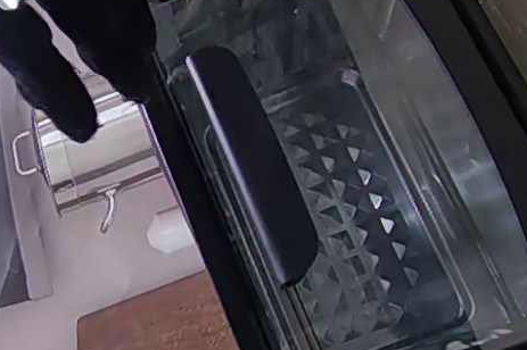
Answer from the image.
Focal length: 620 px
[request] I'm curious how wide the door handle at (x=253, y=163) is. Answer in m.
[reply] I'd say 0.028 m.
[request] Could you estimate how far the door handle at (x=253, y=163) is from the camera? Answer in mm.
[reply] It's 305 mm away.
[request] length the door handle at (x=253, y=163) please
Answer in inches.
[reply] It's about 5.0 in long.
